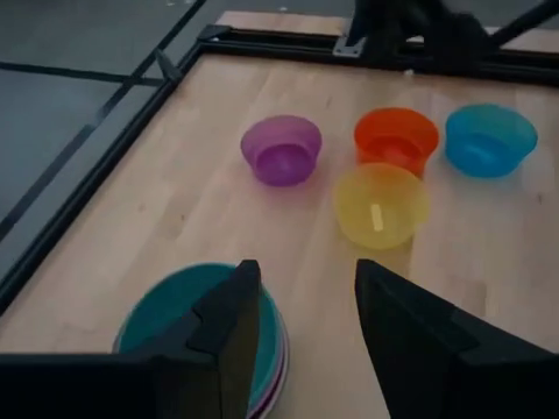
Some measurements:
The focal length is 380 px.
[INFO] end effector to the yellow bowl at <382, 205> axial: 0.386m
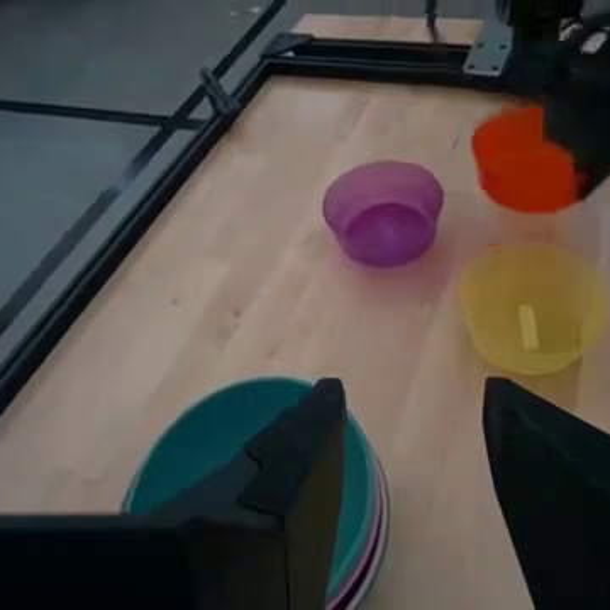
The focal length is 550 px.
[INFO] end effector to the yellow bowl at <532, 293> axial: 0.368m
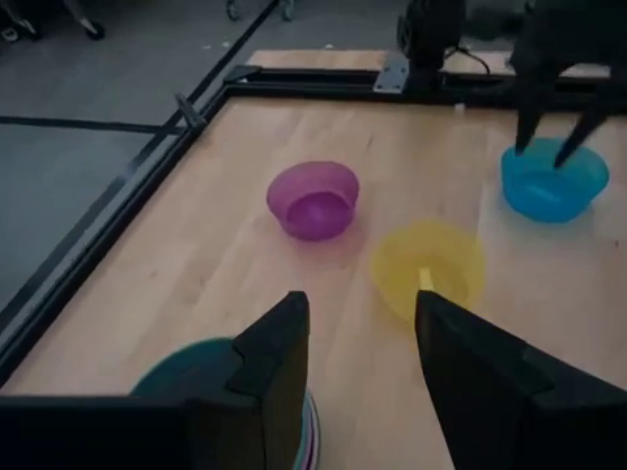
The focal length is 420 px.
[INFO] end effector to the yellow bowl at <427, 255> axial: 0.363m
